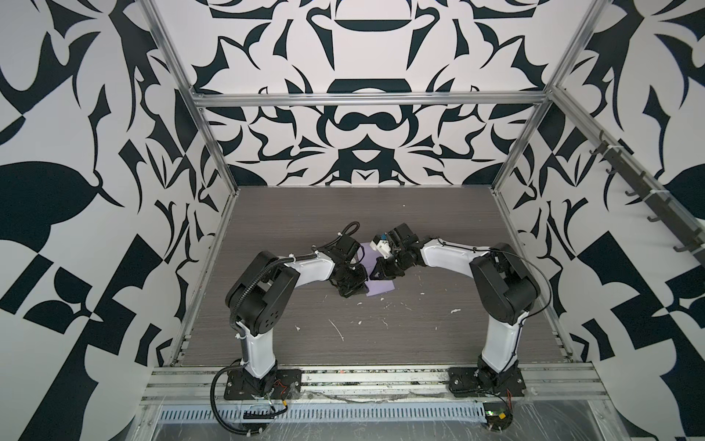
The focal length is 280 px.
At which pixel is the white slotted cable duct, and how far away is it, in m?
(184, 412), 0.717 m
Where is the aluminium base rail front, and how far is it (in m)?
(165, 385), 0.765 m
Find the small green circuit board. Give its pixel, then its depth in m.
(499, 415), 0.717 m
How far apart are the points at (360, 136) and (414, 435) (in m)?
0.954
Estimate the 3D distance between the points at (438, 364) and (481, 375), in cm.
14.3
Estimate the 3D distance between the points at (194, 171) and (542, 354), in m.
1.273
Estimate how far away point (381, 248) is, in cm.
90.8
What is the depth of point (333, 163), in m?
1.196
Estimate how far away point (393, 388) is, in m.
0.751
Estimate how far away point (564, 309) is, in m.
0.894
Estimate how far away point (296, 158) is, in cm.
117.1
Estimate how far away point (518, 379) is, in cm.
75.6
